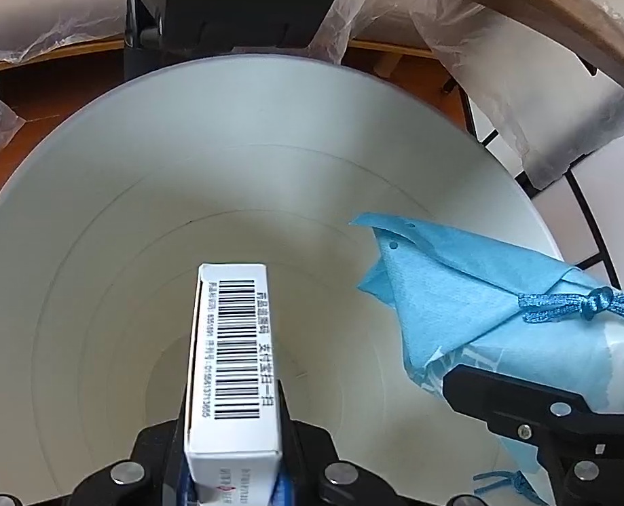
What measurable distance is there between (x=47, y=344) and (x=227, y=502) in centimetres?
11.7

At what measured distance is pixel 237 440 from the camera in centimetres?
6.6

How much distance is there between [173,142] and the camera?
0.180m

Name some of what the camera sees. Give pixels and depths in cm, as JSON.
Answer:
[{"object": "pouch", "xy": [494, 316], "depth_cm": 12.8}, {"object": "small white medicine box", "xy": [231, 369], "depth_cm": 7.7}, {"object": "white round trash bin", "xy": [73, 288], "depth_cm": 16.5}, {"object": "black stand", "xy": [228, 3], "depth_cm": 15.2}]

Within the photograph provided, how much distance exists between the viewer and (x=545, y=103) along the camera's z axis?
0.394m

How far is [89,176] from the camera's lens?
0.498 ft

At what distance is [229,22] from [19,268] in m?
0.134

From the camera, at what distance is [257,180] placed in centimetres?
22.1

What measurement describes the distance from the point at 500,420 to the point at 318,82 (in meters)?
0.158

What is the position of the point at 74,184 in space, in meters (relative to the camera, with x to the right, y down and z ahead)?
(-0.093, -0.029, 0.146)

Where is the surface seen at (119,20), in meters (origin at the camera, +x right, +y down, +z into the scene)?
(-0.283, -0.385, 0.543)

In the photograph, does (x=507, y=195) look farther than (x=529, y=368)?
Yes

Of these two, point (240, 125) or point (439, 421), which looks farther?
point (439, 421)

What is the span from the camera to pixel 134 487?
0.062 meters

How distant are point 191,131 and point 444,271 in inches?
4.90

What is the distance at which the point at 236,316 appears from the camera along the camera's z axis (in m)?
0.088

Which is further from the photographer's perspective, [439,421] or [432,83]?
[432,83]

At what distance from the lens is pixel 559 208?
35.48 inches
